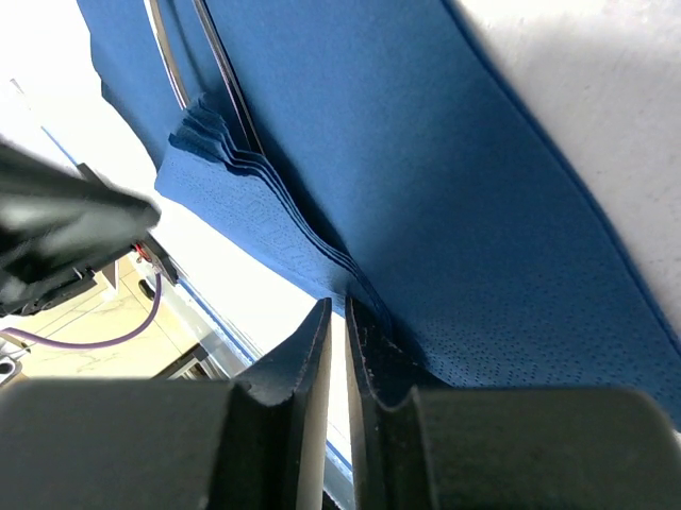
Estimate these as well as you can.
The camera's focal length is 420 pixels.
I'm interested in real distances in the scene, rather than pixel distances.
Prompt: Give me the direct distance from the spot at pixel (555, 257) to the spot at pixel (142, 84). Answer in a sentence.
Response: Measured in 3D, the distance from the spot at pixel (555, 257) to the spot at pixel (142, 84) is 7.2 inches.

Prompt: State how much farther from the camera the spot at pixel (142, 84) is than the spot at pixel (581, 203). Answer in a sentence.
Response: With the spot at pixel (581, 203) set to zero depth, the spot at pixel (142, 84) sits at 4.4 inches.

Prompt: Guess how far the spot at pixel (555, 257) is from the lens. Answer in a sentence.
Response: The spot at pixel (555, 257) has a depth from the camera of 3.1 inches.

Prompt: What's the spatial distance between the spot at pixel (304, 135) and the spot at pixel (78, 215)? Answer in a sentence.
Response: The segment joining the spot at pixel (304, 135) and the spot at pixel (78, 215) has a length of 6.0 inches.

